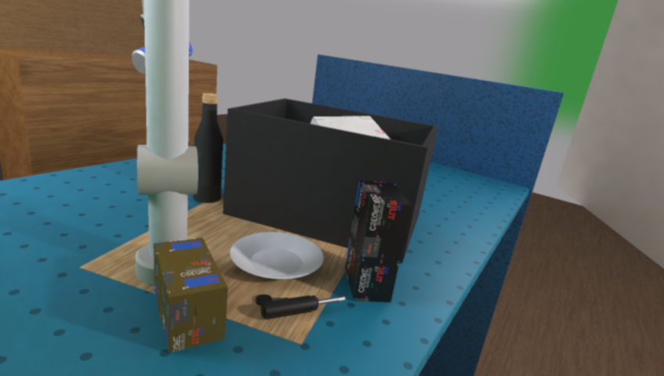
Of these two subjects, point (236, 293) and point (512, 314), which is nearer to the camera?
point (236, 293)

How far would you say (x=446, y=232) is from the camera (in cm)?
90.4

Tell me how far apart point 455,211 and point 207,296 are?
0.744m

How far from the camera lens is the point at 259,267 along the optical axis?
655mm

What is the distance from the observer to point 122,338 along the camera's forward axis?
0.477 m

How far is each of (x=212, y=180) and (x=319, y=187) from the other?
0.860 feet

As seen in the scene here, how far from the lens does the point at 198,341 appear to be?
1.572 feet

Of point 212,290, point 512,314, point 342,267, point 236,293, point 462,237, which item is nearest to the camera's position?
point 212,290

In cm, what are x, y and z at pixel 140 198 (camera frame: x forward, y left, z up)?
(85.6, 40.9, -2.3)

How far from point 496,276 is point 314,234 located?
3.161ft

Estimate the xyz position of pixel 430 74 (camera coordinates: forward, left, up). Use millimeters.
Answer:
(1439, -353, 406)

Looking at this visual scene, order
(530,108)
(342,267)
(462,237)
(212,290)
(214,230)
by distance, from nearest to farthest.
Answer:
(212,290) < (342,267) < (214,230) < (462,237) < (530,108)

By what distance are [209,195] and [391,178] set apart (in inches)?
16.12

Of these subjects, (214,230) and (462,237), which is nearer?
(214,230)

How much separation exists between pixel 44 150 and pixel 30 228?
0.969 m

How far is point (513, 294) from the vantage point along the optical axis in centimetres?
246.7

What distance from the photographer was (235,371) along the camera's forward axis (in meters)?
0.453

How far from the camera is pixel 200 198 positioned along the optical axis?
873mm

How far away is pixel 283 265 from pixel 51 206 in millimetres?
478

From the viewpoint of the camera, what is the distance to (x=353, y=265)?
62.8cm

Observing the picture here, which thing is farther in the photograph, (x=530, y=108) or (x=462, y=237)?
(x=530, y=108)

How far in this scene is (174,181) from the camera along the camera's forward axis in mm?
537

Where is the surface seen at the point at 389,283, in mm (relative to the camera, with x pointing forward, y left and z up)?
(605, -87, -145)
